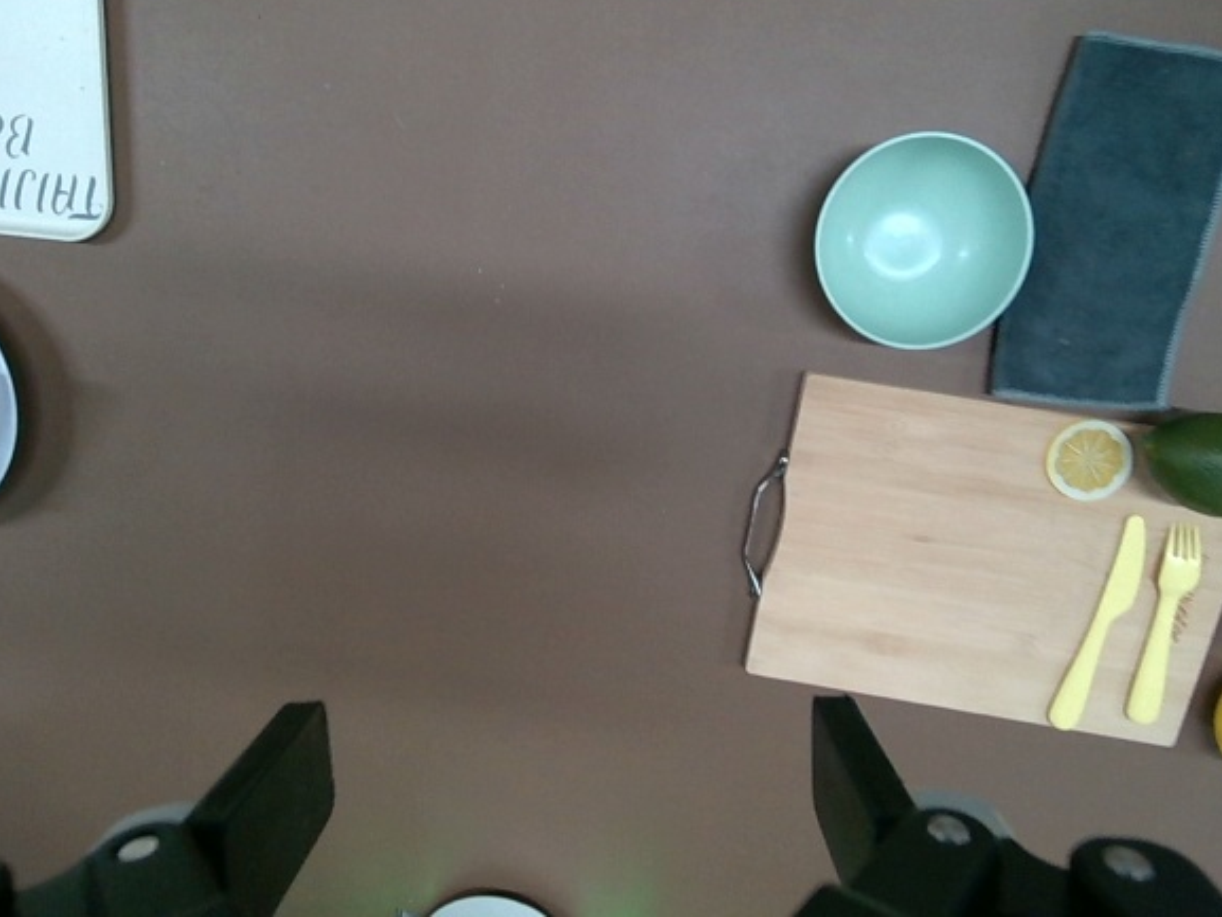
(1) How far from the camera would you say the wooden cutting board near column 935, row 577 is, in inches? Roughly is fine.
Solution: Close to 24in.
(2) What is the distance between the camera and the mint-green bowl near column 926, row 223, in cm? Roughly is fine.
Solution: Estimated at 54cm.
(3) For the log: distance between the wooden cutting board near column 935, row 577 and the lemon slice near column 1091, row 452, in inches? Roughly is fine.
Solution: approx 5in
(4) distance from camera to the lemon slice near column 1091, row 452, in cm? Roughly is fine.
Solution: 57cm, roughly.
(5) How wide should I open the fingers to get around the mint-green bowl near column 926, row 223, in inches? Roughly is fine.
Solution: Best guess: 5in.
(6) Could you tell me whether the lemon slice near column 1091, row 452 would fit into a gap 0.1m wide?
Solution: Yes
